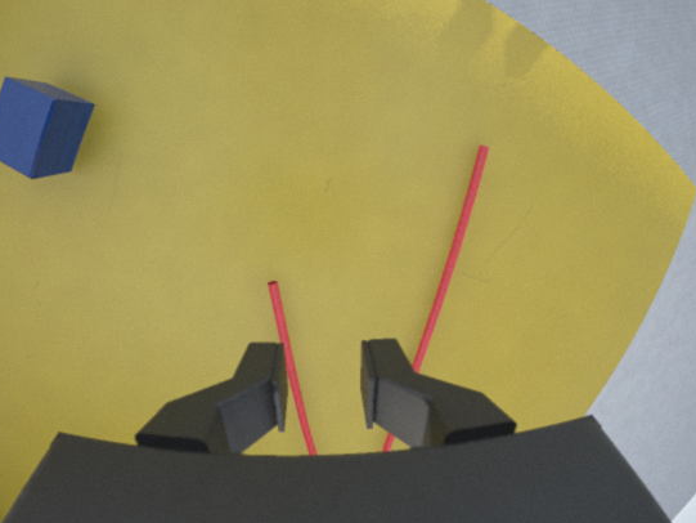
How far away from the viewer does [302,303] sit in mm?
207

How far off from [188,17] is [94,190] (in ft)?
0.344

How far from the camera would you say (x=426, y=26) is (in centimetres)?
16.9

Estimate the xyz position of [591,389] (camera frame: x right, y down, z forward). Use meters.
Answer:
(0.205, 0.107, 0.263)

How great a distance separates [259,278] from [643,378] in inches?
75.05

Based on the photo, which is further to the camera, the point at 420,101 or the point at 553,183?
the point at 553,183

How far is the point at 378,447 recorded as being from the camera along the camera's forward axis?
9.73 inches

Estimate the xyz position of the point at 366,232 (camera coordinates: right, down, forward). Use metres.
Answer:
(0.009, -0.015, 0.199)

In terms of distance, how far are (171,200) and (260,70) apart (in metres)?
0.080

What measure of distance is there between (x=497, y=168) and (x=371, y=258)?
87 mm

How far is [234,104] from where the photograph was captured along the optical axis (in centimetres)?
17.1

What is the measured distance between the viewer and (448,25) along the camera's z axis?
17.0 cm

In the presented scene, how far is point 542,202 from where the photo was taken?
206 mm

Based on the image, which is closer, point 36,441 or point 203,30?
point 203,30

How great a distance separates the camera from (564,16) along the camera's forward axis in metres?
0.847

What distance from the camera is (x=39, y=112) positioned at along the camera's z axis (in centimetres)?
12.1

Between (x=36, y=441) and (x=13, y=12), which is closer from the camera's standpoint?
(x=13, y=12)
